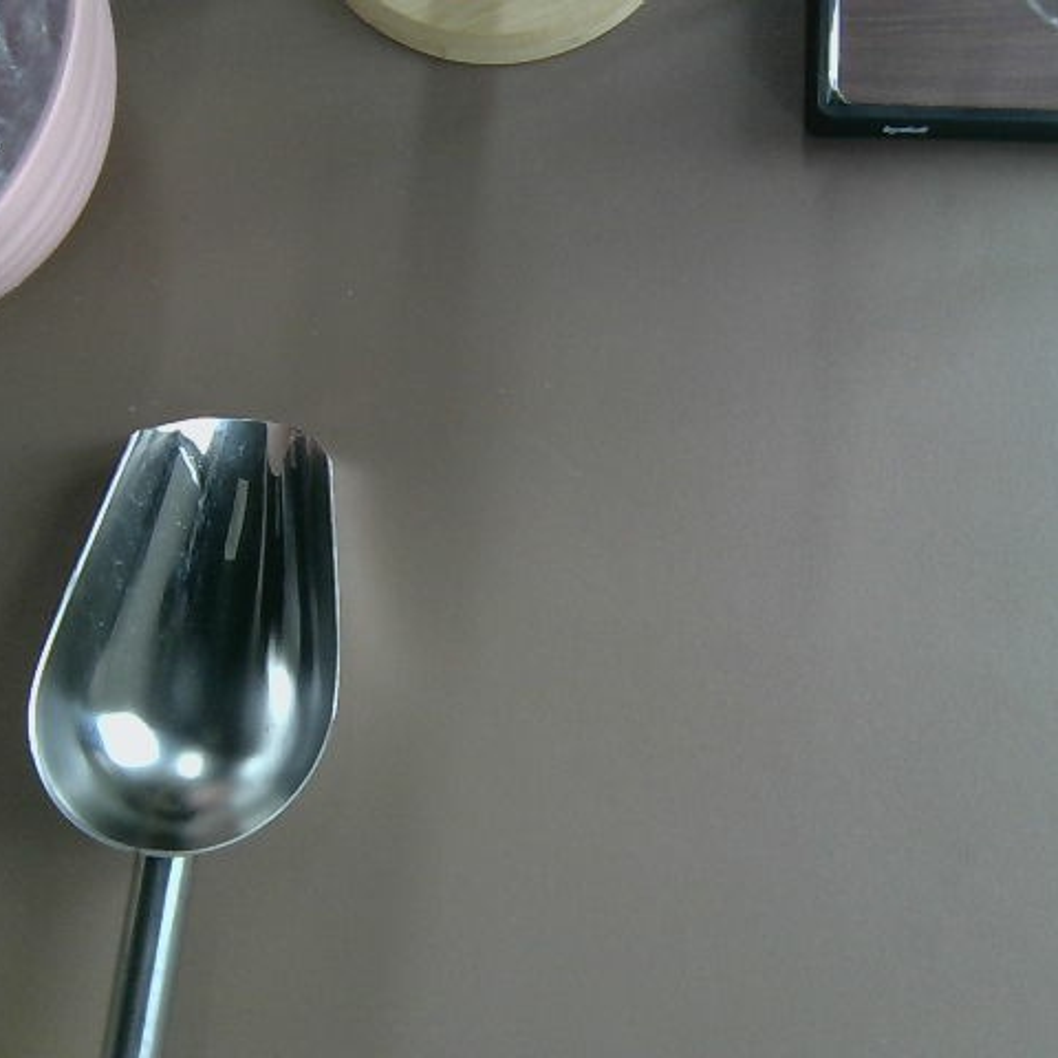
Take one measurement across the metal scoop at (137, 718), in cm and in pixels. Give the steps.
Real span ≈ 9.4 cm
Edge pixels: (34, 678), (305, 784)
Apparent span = √((305 − 34)² + (784 − 678)²) = 291 px
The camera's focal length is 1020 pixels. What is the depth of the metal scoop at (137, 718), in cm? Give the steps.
Distance = focal length × real span / apparent span = 1020 × 9.4 / 291 = 32.9 cm
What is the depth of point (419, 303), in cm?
37.2
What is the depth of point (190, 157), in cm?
37.5
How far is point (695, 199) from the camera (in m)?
0.374
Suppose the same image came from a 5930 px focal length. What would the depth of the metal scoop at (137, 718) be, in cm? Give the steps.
Distance = focal length × real span / apparent span = 5930 × 9.4 / 291 = 191.6 cm
